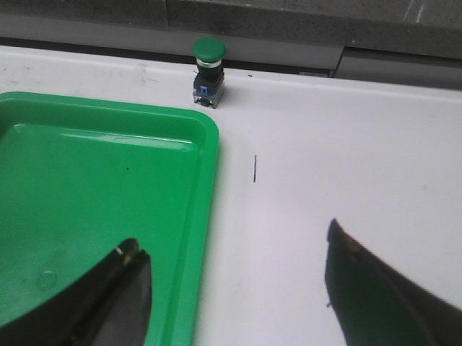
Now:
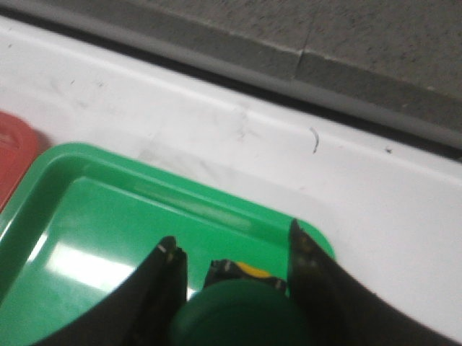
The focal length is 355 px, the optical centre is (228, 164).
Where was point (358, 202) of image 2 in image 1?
[236, 105]
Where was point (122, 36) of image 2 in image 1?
[40, 33]
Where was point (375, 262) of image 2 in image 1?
[254, 136]
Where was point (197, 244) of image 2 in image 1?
[118, 148]
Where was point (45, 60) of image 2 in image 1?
out of view
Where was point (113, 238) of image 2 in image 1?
[49, 156]
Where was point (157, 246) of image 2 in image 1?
on the gripper
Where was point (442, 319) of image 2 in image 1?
[309, 159]
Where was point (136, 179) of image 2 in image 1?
[61, 106]
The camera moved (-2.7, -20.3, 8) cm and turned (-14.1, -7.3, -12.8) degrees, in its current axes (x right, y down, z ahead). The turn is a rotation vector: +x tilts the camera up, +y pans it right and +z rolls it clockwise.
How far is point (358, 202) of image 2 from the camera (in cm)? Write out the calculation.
Match in image 1: (236, 105)
Lens distortion: small
With the camera's turn undone = (236, 105) rotated by (14.1, 7.3, 12.8) degrees = (308, 17)
Shift in y = 17 - 202 = -185 px
Pixels from centre = 17 - 164 = -147 px
Depth = (focal length * move down - pixels from centre * move ahead) / shift = (355 * (-20.3) - (-147) * 8) / (-185) = (-7206.5 - (-1176)) / (-185) = -6030.5 / (-185) = 32.6 cm
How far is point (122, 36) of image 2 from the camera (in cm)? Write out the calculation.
Match in image 1: (40, 33)
Lens distortion: small
With the camera's turn undone = (40, 33) rotated by (14.1, 7.3, 12.8) degrees = (118, -106)
Shift in y = -106 - 36 = -142 px
Pixels from centre = -106 - 164 = -270 px
Depth = (focal length * move down - pixels from centre * move ahead) / shift = (355 * (-20.3) - (-270) * 8) / (-142) = (-7206.5 - (-2160)) / (-142) = -5046.5 / (-142) = 35.5 cm
